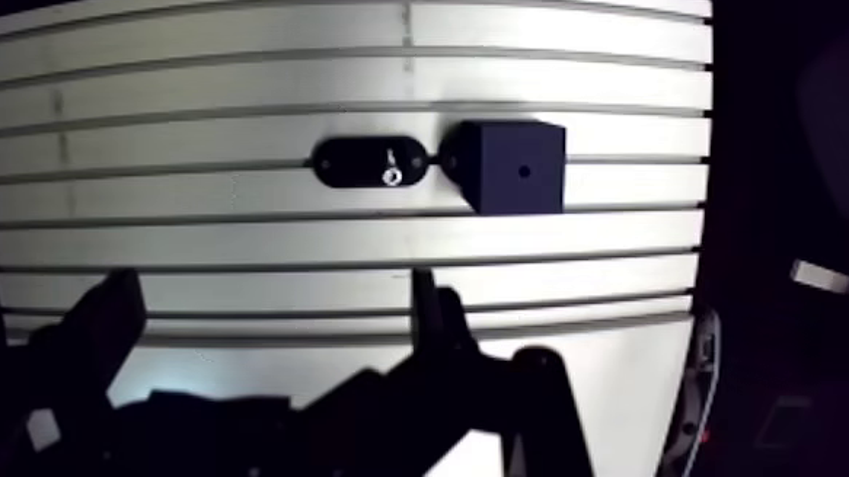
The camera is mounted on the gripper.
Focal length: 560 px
(1) For my lab report, what is the width of the dark block near (x=503, y=157)? Answer in inches. Digits only.
Solution: 3.0
(2) I'd like the distance from the camera to the dark block near (x=503, y=157). Answer in inches. Digits only.
Solution: 17.5
